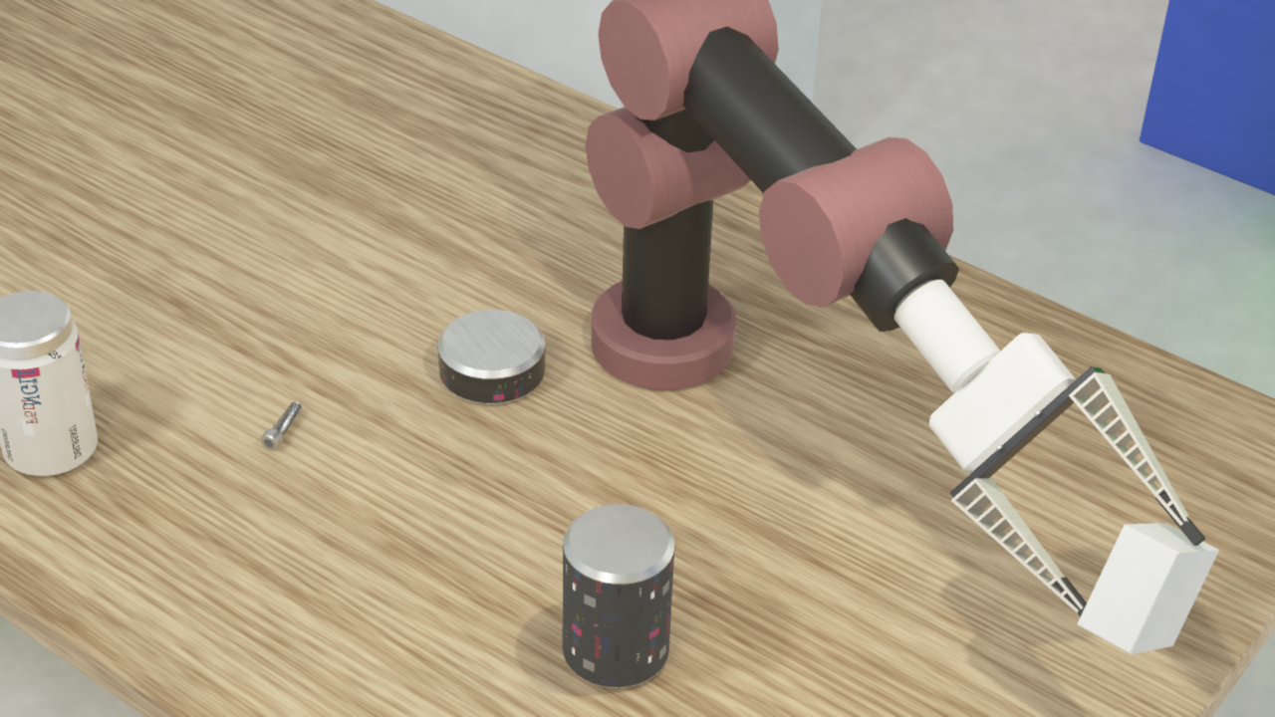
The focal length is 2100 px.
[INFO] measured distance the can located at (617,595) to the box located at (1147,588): 0.34 m.
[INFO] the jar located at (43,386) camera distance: 1.52 m.
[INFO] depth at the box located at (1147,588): 1.26 m.
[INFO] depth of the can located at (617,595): 1.37 m.
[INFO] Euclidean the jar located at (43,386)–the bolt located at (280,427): 0.18 m.
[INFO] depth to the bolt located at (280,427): 1.61 m.
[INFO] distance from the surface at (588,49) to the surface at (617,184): 1.09 m.
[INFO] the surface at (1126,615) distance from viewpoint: 1.26 m.
